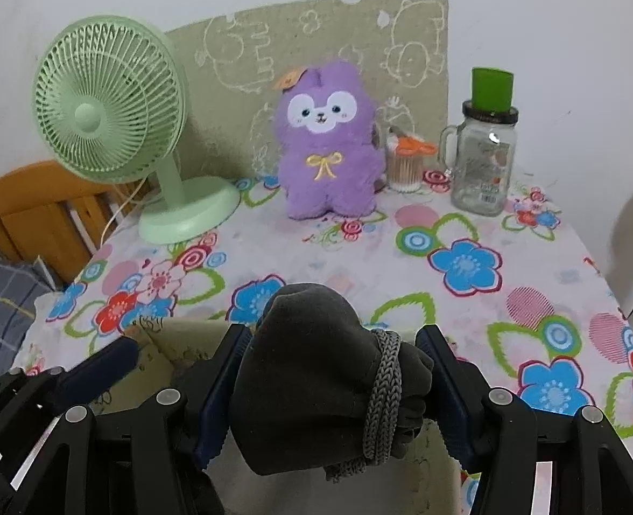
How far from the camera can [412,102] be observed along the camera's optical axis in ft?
1.474

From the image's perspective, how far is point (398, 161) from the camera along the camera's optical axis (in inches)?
17.03

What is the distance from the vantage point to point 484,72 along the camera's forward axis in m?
0.298

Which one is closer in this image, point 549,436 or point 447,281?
point 549,436

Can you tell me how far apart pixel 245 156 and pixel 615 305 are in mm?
580

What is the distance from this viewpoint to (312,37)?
1.326 ft

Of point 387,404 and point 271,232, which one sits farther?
point 271,232

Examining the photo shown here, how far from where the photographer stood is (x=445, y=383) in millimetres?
81

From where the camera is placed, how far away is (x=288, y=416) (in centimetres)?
7.7

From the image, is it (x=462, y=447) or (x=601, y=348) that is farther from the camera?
(x=601, y=348)

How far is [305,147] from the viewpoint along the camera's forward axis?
0.399 m

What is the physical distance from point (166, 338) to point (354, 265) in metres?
0.218

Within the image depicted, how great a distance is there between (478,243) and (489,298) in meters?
0.087

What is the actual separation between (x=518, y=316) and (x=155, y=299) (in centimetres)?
38.7

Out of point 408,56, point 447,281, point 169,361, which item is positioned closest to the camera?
point 169,361

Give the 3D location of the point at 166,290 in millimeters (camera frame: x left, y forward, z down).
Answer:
(177, 363, 40)

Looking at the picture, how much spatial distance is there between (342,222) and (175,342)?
0.276m

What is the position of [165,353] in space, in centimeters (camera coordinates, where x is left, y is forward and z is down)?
(10.5, 20.6, 6.6)

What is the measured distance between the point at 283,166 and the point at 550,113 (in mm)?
445

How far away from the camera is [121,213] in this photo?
0.592m

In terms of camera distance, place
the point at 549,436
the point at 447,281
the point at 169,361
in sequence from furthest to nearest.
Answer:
the point at 447,281 > the point at 169,361 > the point at 549,436

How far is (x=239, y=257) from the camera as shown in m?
0.394

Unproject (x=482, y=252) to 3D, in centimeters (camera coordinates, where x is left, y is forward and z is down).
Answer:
(-18.7, 34.2, -0.5)
